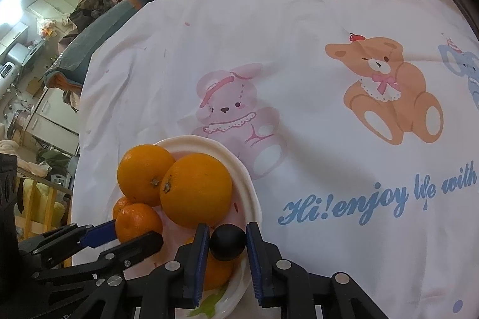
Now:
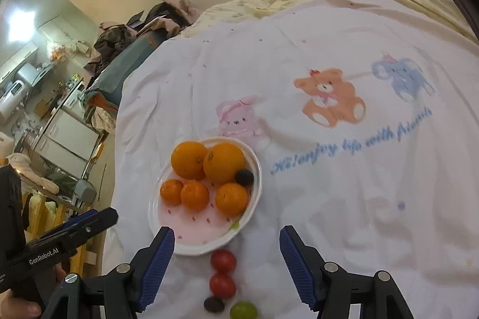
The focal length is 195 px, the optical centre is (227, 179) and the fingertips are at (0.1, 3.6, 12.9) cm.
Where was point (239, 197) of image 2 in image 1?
[215, 269]
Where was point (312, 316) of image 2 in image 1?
out of view
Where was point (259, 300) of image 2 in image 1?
out of view
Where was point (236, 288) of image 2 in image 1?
out of view
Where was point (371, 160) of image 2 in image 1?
[443, 217]
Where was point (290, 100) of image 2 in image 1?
[323, 78]
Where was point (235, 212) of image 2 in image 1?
[209, 285]
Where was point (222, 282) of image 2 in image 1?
out of view
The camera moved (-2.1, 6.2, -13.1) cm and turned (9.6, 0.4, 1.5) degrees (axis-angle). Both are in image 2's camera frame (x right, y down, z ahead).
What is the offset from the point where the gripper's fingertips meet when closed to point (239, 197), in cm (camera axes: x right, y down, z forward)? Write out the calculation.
Match in image 1: (215, 269)
Lens distortion: small
Corrected for the turn = (215, 269) rotated by (-9.6, -0.4, -1.5) degrees = (215, 313)
Parallax in y = 313 - 197 = 116 px
Pixels from centre = 313 - 179 = 134 px
Depth = (focal length * move down - pixels from centre * move ahead) / parallax = (195 * 6.2 - 134 * (-13.1)) / 116 = (1209 - (-1755.4)) / 116 = 2964.4 / 116 = 25.6 cm
Right of the camera = (x - centre x) * depth / focal length = (239 - 227) * 25.6 / 195 = 1.6 cm
Down from the camera = (y - centre y) * depth / focal length = (197 - 179) * 25.6 / 195 = 2.4 cm
Offset = (right, down, depth) - fingertips = (1.6, 2.4, 25.6) - (0.1, 3.6, 12.9) = (1.5, -1.2, 12.7) cm
Would the fingertips close on that exact spot? no
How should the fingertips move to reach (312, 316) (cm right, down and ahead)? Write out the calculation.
Match in image 1: out of view, so can't triangulate
Estimated depth: about 14.8 cm
Right of the camera: about 8.8 cm
Down from the camera: about 14.0 cm
Offset = (right, down, depth) - fingertips = (8.8, 14.0, 14.8) - (0.1, 3.6, 12.9) = (8.7, 10.4, 1.9) cm
Would the fingertips close on that exact spot? no
